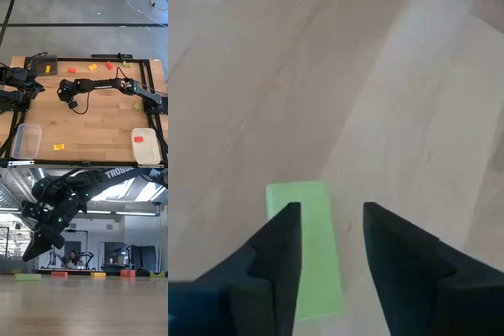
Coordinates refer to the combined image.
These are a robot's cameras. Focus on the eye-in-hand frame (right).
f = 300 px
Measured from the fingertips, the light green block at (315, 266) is 5 cm away.
